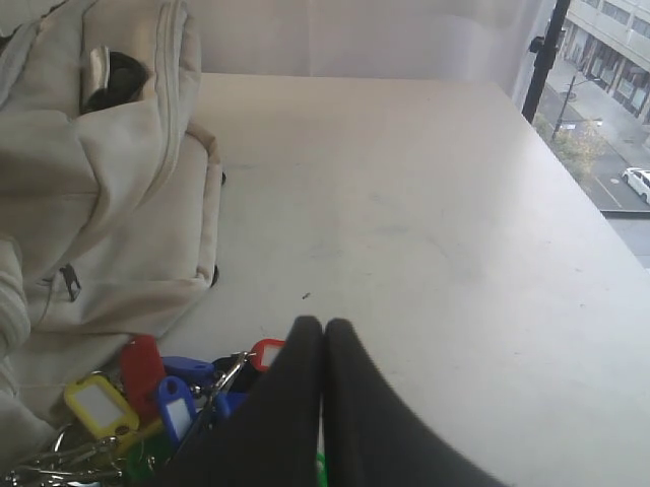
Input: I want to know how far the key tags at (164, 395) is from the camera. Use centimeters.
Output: 24.8 centimeters
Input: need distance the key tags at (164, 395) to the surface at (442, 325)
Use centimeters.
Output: 17.9 centimeters
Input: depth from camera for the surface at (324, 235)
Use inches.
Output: 16.1 inches
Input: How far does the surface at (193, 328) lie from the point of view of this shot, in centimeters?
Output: 32.7 centimeters
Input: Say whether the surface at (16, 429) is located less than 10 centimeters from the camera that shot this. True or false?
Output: false
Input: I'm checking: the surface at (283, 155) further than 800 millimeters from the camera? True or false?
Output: false
